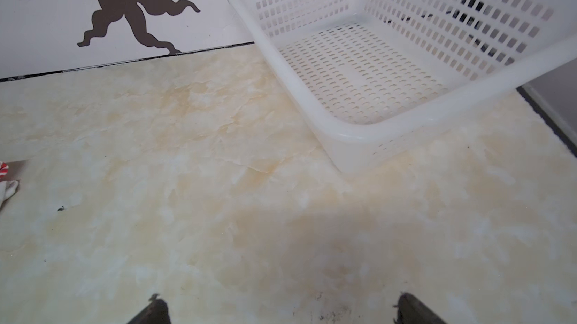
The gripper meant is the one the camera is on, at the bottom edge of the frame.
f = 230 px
Prompt: How far away is the white perforated basket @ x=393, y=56 from the hand's fingertips? No need to be exact. Tell me briefly.
Response: Roughly 38 cm.

